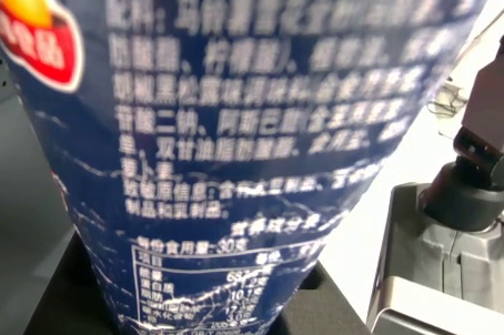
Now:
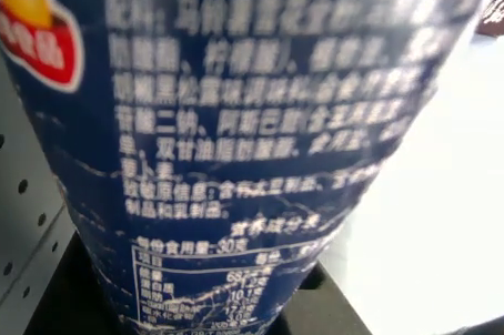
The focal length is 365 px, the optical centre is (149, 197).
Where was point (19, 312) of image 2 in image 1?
out of view
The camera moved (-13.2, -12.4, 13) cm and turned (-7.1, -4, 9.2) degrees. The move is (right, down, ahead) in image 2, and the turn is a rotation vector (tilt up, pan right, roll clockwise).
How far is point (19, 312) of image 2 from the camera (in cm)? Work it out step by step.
Match in image 1: out of view, so can't triangulate
Depth by eye: about 17.1 cm
